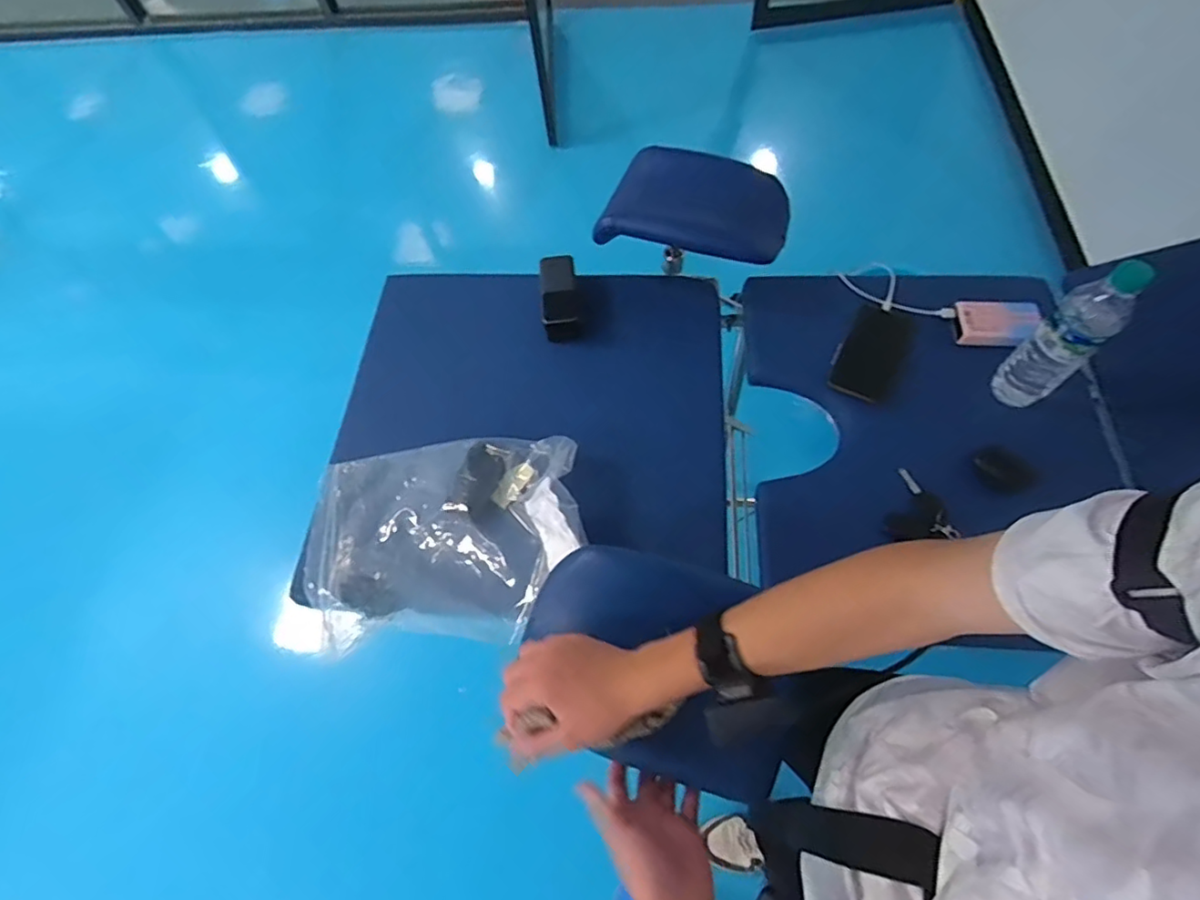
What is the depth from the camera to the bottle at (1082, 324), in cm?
71.7
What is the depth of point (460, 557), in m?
0.70
